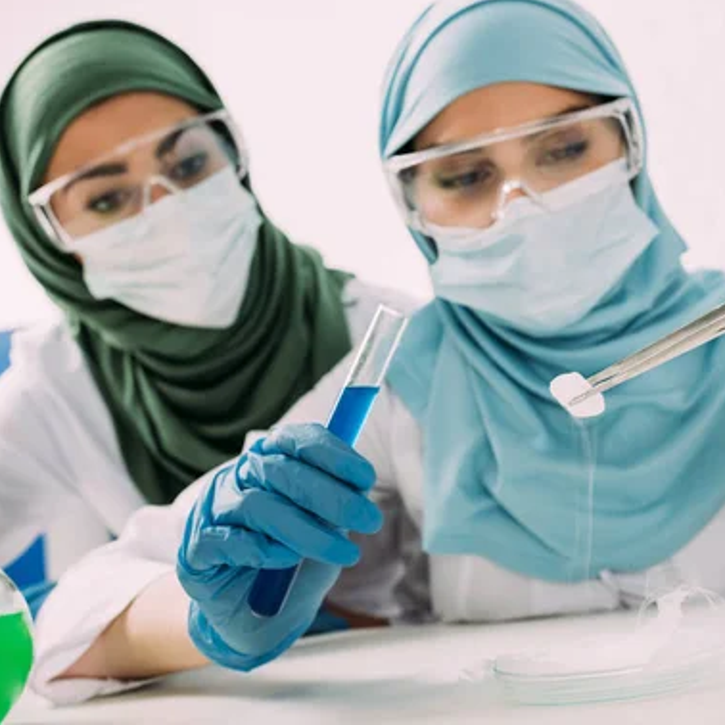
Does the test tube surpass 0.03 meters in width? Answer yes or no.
no
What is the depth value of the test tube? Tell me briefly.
Depth: 0.786 meters.
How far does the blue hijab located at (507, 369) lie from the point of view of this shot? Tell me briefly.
The depth is 0.998 meters.
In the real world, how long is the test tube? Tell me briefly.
About 0.155 meters, I think.
